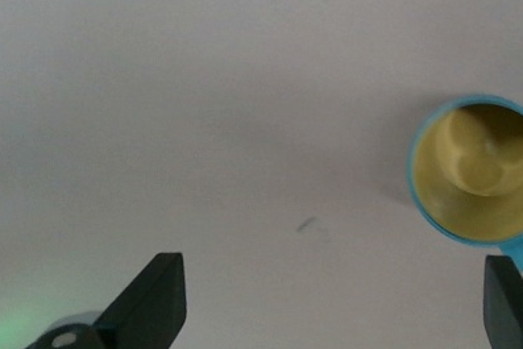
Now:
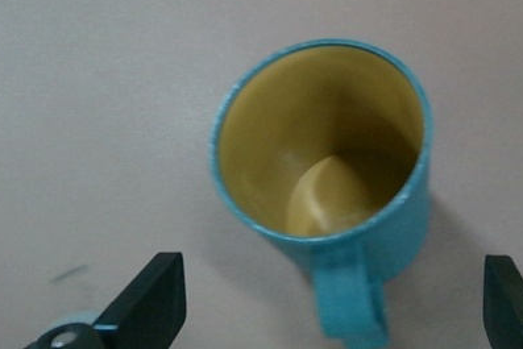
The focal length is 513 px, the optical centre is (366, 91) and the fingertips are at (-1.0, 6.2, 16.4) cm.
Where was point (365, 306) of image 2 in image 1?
out of view
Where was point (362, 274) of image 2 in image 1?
out of view
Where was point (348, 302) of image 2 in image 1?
out of view
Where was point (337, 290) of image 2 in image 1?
[517, 256]
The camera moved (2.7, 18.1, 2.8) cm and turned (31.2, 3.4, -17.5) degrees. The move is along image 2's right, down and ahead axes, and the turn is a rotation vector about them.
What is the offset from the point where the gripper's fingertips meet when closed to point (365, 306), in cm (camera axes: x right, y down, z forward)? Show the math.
In image 1: out of view, so can't triangulate
Depth by eye ≈ 16.7 cm
Right of the camera = (x − centre x) × depth / focal length = (365 − 366) × 16.7 / 513 = 0.0 cm
Down from the camera = (y − centre y) × depth / focal length = (306 − 91) × 16.7 / 513 = 7.0 cm
Offset = (right, down, depth) − fingertips = (0.0, 7.0, 16.7) − (-1.0, 6.2, 16.4) = (1.0, 0.8, 0.3) cm
Between the fingers? yes
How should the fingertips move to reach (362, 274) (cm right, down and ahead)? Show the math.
In image 1: out of view, so can't triangulate
Depth by eye ≈ 16.9 cm
Right of the camera = (x − centre x) × depth / focal length = (362 − 366) × 16.9 / 513 = -0.1 cm
Down from the camera = (y − centre y) × depth / focal length = (274 − 91) × 16.9 / 513 = 6.0 cm
Offset = (right, down, depth) − fingertips = (-0.1, 6.0, 16.9) − (-1.0, 6.2, 16.4) = (0.9, -0.2, 0.5) cm
Between the fingers? yes
